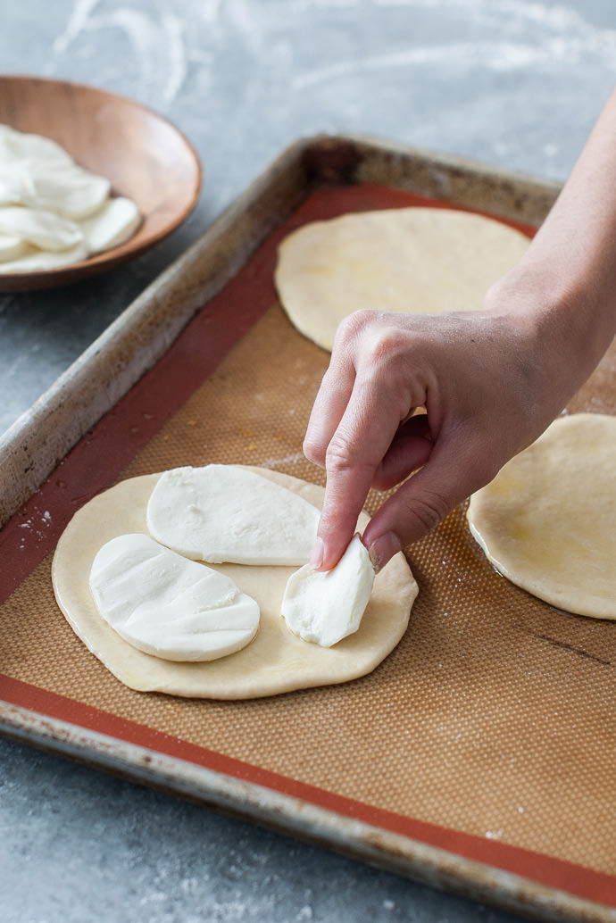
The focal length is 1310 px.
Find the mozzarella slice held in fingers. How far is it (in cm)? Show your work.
Position in the image: (329, 597)
Edges: (295, 633), (369, 555)
Size in the image = √((369 − 295)² + (633 − 555)²) = 108 px
Physical size ≈ 4.3 cm
Depth = focal length × physical size ÷ size in the image = 1310 × 4.3 ÷ 108 = 52.2 cm
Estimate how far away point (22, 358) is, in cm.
67.0
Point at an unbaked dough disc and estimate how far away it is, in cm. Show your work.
Position in the image: (257, 581)
Edges: (52, 573), (393, 648)
Size in the image = √((393 − 52)² + (648 − 573)²) = 349 px
Physical size ≈ 14.1 cm
Depth = focal length × physical size ÷ size in the image = 1310 × 14.1 ÷ 349 = 52.9 cm
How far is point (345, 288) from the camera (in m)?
0.719
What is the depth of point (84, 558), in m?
0.549
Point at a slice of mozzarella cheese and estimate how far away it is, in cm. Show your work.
Position in the image: (231, 516)
Edges: (150, 501), (316, 535)
Size in the image = √((316 − 150)² + (535 − 501)²) = 169 px
Physical size ≈ 7.3 cm
Depth = focal length × physical size ÷ size in the image = 1310 × 7.3 ÷ 169 = 56.6 cm
